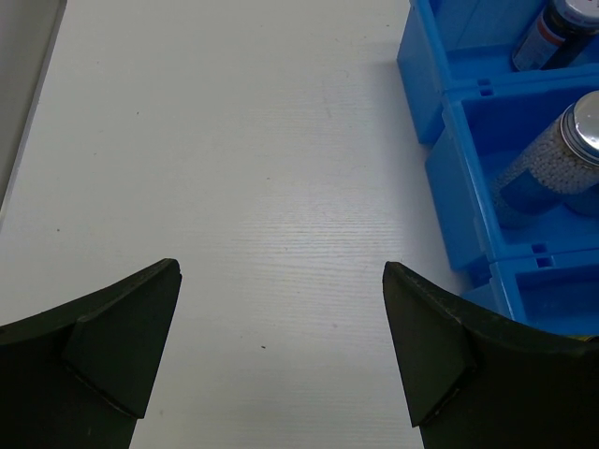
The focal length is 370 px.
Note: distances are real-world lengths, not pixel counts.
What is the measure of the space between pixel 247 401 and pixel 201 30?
1.527 ft

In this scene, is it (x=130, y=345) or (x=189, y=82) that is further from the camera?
(x=189, y=82)

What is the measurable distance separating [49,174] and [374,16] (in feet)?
1.516

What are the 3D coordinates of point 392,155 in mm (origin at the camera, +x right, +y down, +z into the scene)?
(116, -84, 425)

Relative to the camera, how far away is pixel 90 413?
0.288ft

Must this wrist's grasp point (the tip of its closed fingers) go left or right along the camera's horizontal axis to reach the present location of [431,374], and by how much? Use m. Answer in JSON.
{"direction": "right", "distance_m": 0.042}

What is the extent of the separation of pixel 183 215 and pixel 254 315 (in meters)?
0.138

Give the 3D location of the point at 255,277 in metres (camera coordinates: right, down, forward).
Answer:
(-0.038, 0.052, 0.388)

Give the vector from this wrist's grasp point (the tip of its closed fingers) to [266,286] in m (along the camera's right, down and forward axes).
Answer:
(-0.022, 0.045, 0.235)

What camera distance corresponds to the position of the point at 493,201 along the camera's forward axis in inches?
14.83

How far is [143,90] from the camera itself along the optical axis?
18.42 inches

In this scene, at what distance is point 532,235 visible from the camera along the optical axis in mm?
387

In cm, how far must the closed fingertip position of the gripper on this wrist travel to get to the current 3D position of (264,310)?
23.8

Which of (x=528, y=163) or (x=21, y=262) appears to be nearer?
(x=528, y=163)

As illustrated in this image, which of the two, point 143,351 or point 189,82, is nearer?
point 143,351

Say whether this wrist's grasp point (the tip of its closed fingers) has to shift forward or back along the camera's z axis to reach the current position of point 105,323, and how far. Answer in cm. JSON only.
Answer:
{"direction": "back", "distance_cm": 5.6}

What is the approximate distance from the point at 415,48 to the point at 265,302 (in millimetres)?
314

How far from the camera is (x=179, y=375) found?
361mm

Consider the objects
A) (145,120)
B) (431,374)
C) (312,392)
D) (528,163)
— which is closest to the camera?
(431,374)

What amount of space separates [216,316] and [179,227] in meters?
0.108

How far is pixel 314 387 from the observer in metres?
0.353

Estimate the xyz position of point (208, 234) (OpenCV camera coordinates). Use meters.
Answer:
(-0.093, 0.007, 0.405)

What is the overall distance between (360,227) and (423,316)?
301 millimetres

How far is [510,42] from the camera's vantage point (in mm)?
460

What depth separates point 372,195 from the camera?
41.1cm

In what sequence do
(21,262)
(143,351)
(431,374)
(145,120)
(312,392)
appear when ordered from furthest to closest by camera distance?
(145,120)
(21,262)
(312,392)
(143,351)
(431,374)

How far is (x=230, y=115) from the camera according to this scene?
45.0 centimetres
